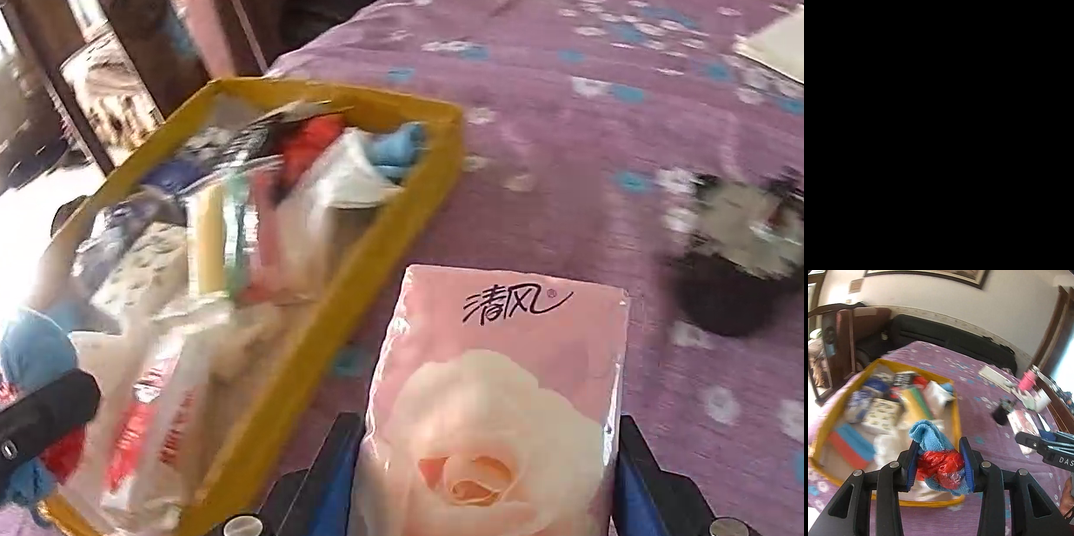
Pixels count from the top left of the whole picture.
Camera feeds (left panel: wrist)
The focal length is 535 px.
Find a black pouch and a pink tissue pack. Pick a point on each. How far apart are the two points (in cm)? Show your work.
Black pouch: at (742, 261), depth ≈ 21.2 cm
Pink tissue pack: at (490, 435), depth ≈ 10.2 cm
Offset across the image ≈ 11.9 cm
Depth offset = 21.2 − 10.2 = 11.0 cm
Distance = √(offset across the image² + depth offset²) = √(11.9² + 11.0²) = 16.2 cm
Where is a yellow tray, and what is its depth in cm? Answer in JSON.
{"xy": [353, 310], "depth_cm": 25.6}
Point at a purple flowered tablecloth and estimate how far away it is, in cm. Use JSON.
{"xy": [751, 383], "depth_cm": 22.8}
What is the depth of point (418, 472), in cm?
10.1
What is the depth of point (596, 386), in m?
0.109
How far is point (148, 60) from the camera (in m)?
0.695
